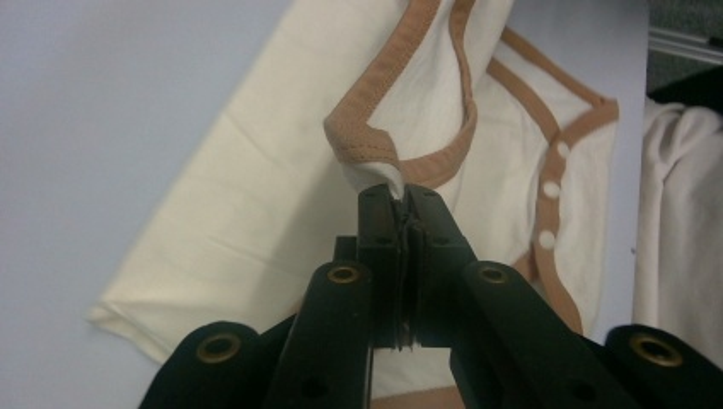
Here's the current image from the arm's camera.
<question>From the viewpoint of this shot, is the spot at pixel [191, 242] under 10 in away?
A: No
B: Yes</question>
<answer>B: Yes</answer>
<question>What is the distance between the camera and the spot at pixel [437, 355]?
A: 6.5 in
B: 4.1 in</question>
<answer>A: 6.5 in</answer>
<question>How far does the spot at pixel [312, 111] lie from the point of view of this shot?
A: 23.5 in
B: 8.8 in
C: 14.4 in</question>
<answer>B: 8.8 in</answer>
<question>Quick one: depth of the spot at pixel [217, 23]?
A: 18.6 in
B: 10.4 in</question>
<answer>B: 10.4 in</answer>
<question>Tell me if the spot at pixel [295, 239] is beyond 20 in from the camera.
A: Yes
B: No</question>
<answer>B: No</answer>
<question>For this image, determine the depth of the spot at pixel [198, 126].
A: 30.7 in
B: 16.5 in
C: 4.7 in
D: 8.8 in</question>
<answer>D: 8.8 in</answer>
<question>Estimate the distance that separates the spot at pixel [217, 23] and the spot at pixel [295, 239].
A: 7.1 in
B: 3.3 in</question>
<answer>A: 7.1 in</answer>
